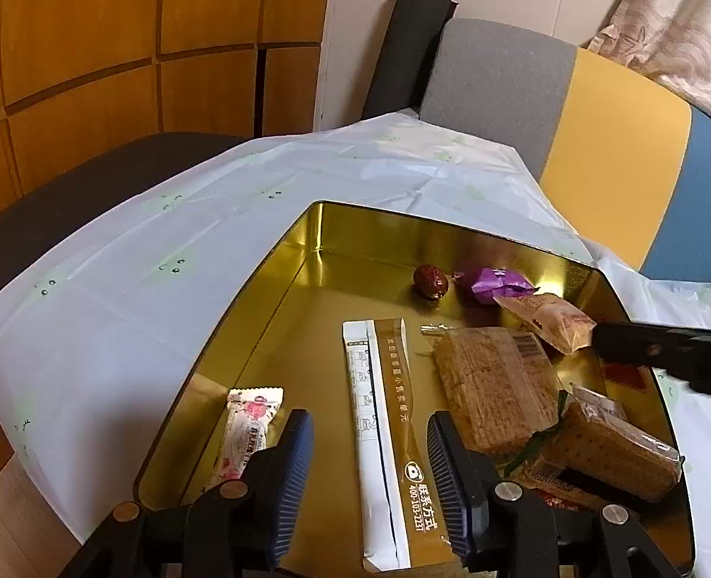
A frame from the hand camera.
> Tell me the distance from the camera to pixel (504, 162). Tell me briefly.
It's 27.5in away.
> So how far away from us is pixel (500, 67) in this picture? Tell me briefly.
About 32.2in.
> depth from camera for pixel (112, 270)
Tell me briefly.
Roughly 11.8in.
> depth from camera for pixel (664, 338)
Tell me briefly.
That's 4.7in.
